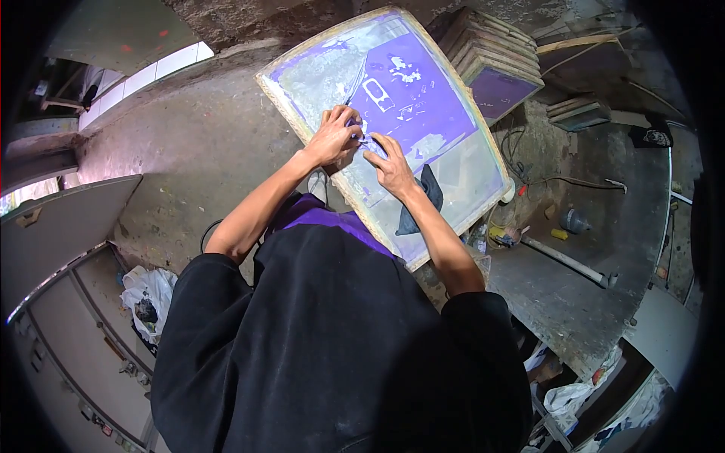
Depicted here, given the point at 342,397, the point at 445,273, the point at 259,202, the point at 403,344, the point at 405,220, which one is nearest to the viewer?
the point at 342,397

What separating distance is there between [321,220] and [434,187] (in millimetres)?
290

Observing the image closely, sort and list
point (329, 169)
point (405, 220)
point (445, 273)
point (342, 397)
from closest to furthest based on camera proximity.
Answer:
point (342, 397), point (445, 273), point (329, 169), point (405, 220)

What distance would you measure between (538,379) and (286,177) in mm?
3557

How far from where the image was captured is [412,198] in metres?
0.493

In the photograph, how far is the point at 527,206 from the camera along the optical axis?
5.664 ft

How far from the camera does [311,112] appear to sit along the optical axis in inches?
18.15

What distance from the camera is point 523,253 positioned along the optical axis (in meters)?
1.592

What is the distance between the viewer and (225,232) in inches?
12.75

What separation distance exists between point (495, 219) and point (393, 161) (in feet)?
5.397

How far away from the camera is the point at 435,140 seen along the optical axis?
0.523 meters

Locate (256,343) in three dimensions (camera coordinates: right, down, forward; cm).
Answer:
(-8.9, 10.1, 18.2)

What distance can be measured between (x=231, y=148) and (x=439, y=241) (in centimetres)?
121.7

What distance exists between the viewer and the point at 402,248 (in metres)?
0.604

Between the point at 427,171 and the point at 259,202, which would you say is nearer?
the point at 259,202

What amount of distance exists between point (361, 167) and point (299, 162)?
0.158 m

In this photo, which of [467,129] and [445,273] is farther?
[467,129]

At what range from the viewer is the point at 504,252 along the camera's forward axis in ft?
5.523

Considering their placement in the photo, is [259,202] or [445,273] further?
[445,273]

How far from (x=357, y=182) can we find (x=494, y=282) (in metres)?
1.338

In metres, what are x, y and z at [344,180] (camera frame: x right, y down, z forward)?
(-0.023, -0.120, 0.522)

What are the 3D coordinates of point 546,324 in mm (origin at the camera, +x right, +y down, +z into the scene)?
(1034, 491, 853)

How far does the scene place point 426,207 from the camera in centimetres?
47.6
